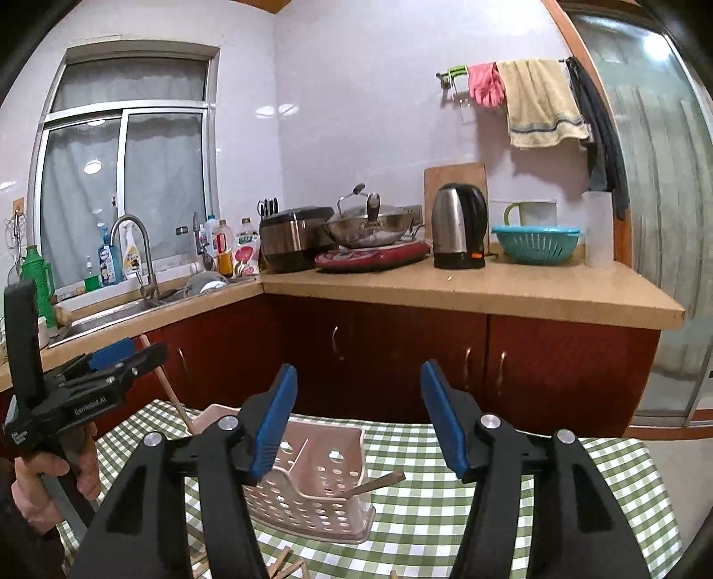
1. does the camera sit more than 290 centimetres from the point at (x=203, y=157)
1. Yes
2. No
2.
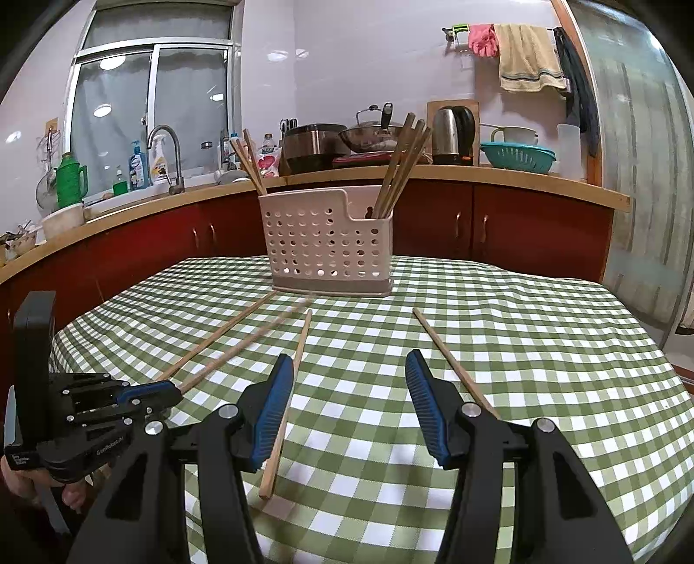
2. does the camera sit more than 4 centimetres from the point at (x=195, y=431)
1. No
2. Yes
2.
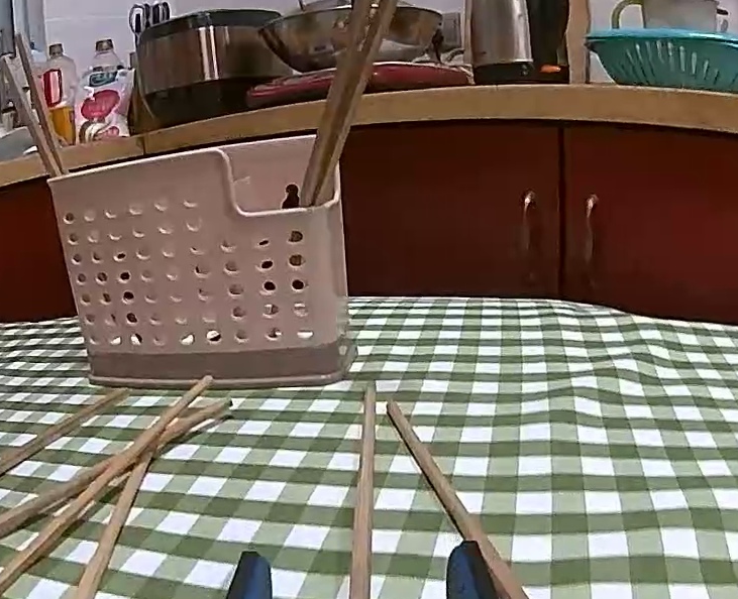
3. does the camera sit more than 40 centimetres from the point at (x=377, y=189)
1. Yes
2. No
1.
